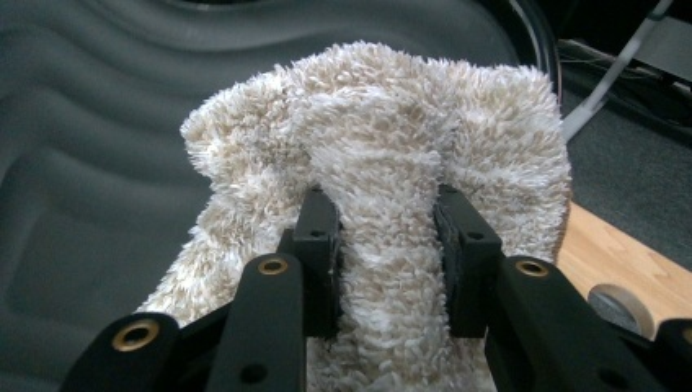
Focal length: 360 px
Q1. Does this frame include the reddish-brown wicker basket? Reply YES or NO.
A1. NO

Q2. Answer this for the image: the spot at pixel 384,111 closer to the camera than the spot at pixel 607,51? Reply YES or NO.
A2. YES

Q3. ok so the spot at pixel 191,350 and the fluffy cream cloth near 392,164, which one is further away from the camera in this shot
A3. the fluffy cream cloth near 392,164

